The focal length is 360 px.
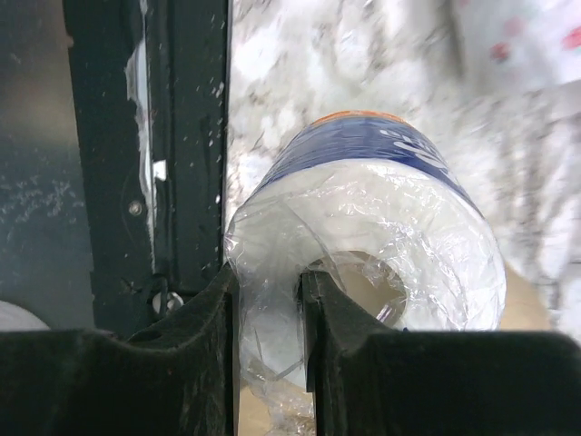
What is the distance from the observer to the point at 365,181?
0.421ft

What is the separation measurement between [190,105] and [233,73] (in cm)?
4.4

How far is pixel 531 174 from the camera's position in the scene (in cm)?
28.6

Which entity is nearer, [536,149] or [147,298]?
[536,149]

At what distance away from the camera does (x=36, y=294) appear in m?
0.35

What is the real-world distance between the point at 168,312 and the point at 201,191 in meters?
0.12

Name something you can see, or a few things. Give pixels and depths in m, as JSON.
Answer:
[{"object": "banded roll", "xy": [363, 237], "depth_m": 0.132}]

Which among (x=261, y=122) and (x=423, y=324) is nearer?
(x=423, y=324)

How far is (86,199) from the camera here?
0.32 meters

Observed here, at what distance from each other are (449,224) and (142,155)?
0.840 ft

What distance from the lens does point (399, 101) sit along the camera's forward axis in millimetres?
274

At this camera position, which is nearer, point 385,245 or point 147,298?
point 385,245

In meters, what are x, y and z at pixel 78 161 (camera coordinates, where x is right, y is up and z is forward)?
(-0.184, 0.050, 0.305)

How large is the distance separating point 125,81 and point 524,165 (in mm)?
325

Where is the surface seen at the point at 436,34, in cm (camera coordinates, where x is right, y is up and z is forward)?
(10.5, 13.5, 25.7)

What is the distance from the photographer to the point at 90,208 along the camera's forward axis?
31.9 cm

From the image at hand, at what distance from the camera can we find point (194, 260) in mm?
332

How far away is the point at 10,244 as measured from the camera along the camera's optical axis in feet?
1.10
